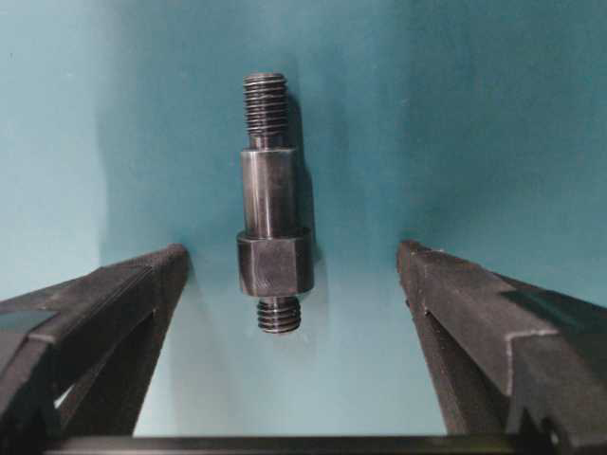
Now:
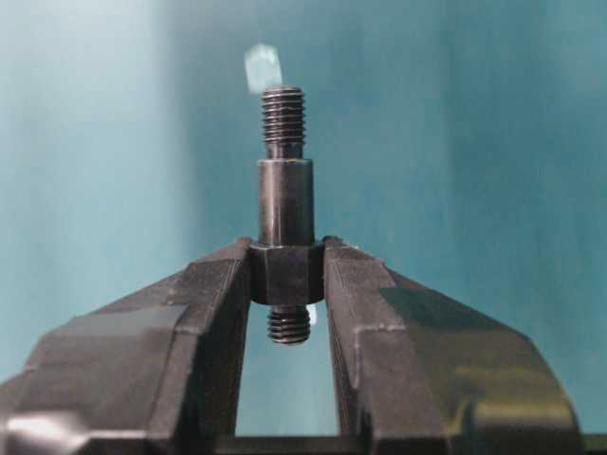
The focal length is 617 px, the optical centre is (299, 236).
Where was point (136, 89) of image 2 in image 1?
out of view
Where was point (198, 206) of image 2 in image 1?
[139, 44]
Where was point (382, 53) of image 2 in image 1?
out of view
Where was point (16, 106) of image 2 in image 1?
out of view
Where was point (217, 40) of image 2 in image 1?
out of view
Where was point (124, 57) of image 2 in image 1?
out of view
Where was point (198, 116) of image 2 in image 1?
out of view
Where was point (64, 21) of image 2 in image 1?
out of view
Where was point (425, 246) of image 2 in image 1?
[445, 118]
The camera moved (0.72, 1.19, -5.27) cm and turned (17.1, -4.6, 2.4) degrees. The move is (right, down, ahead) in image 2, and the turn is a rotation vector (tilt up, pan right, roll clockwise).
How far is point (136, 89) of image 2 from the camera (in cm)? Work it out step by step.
Same point in image 1: out of view, so can't triangulate
Estimated depth ≈ 21.8 cm
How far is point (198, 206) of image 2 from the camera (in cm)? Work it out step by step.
Same point in image 1: (139, 44)
Lens distortion: small
With the camera's turn undone = (139, 44) rotated by (-17.1, 4.6, -2.4) degrees = (193, 241)
Shift in y = 241 − 206 = 35 px
Pixels from centre = 241 − 236 = 5 px
Depth = (focal length × move down − pixels from centre × move ahead) ÷ shift = (617 × 1.19 − 5 × (-5.27)) ÷ 35 = (734.23 − (-26.35)) ÷ 35 = 760.58 ÷ 35 = 21.7 cm
